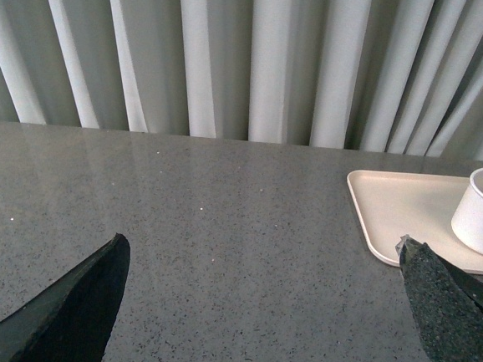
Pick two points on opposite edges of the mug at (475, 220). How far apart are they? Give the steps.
Real size ≈ 10.2 cm
Edge pixels: (475, 170), (475, 250)
Apparent size = 250 − 170 = 80 px
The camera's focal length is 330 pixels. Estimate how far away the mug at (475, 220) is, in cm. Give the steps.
Depth = focal length × real size ÷ apparent size = 330 × 10.2 ÷ 80 = 42.1 cm
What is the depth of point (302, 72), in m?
0.640
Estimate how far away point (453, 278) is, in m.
0.079
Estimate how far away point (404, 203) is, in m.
0.524
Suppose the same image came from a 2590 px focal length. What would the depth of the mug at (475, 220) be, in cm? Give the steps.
Depth = focal length × real size ÷ apparent size = 2590 × 10.2 ÷ 80 = 330.2 cm
